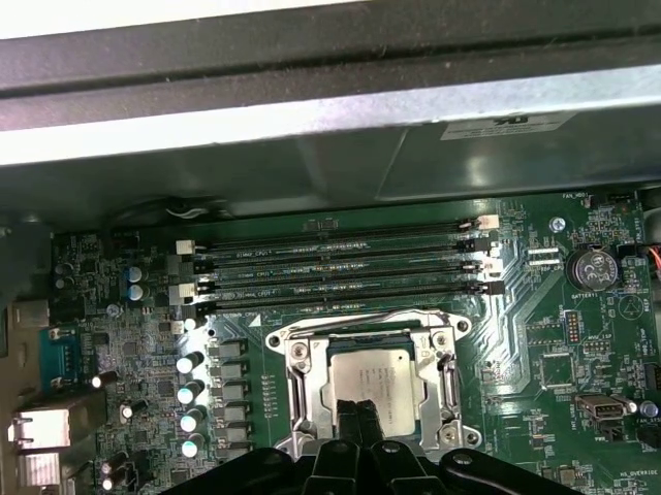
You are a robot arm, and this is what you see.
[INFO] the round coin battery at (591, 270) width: 0.023 meters
